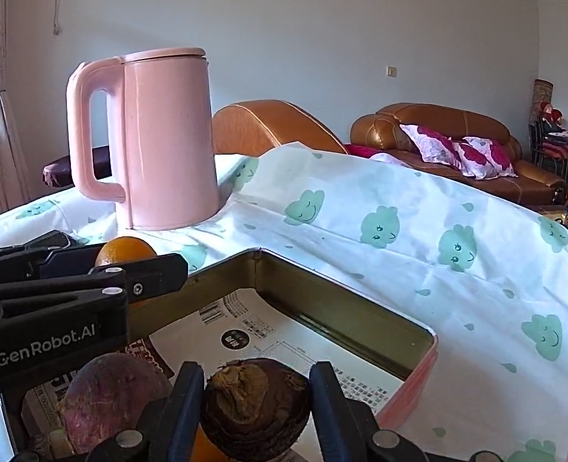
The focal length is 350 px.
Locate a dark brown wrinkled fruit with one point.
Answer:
(257, 417)

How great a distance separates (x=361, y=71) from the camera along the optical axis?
8.524ft

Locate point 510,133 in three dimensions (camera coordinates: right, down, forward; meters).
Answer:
(2.658, -1.236, 3.400)

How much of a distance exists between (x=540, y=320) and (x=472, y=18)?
3825 mm

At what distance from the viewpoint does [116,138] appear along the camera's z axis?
1.194 feet

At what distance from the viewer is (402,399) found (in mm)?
138

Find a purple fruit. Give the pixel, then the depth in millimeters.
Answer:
(112, 402), 102 millimeters

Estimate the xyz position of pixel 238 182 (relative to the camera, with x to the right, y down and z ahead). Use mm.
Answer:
(-63, -68, 485)

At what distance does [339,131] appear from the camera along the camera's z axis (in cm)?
271.6

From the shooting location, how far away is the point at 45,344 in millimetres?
73

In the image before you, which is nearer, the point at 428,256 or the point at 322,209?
the point at 428,256

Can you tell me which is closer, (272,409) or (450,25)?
(272,409)

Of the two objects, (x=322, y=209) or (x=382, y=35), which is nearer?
(x=322, y=209)

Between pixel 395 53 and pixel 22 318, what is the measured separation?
317.5 cm

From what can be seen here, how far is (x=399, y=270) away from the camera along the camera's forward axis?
0.326 meters

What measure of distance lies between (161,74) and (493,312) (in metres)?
0.404

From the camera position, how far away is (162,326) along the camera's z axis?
0.710ft

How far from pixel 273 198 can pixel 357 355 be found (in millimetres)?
276

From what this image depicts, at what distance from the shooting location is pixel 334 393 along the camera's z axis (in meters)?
0.092
